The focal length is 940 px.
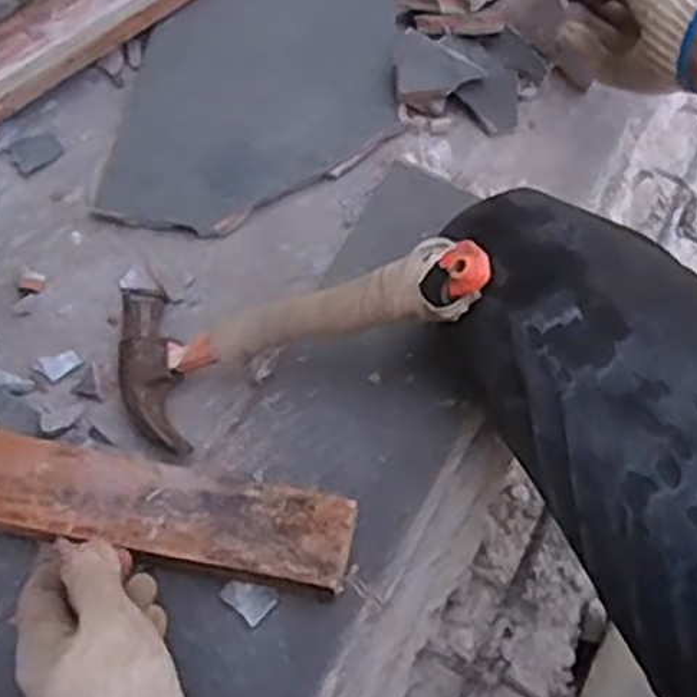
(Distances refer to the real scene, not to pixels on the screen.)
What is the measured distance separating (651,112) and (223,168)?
35.2 cm

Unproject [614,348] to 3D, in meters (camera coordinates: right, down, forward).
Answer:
(0.149, 0.000, 0.516)

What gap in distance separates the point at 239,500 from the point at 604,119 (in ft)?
1.379

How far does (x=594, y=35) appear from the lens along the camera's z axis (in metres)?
0.666

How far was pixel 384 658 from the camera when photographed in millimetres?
637

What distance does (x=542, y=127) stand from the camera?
2.455 feet

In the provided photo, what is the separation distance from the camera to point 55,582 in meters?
0.556

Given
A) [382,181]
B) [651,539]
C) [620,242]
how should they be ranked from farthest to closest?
[382,181]
[620,242]
[651,539]

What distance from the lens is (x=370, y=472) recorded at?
2.151 ft

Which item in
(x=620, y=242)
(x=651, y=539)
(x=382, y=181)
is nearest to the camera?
(x=651, y=539)

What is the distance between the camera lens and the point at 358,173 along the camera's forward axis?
731 millimetres

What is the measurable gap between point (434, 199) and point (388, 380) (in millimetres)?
149

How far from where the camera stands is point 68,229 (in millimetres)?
741

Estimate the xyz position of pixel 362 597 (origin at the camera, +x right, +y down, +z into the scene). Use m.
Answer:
(0.011, 0.163, 0.627)

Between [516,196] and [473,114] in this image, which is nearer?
[516,196]

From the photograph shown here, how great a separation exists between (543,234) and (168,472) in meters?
0.286

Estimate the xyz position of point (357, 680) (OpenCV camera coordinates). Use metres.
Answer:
(0.007, 0.215, 0.624)

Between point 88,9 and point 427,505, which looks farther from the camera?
point 88,9

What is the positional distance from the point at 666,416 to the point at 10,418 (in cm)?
44.3

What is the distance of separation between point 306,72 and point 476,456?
33.1cm

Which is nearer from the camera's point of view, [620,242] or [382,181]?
[620,242]

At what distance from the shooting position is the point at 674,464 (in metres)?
0.492

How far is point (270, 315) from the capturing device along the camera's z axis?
2.018 ft
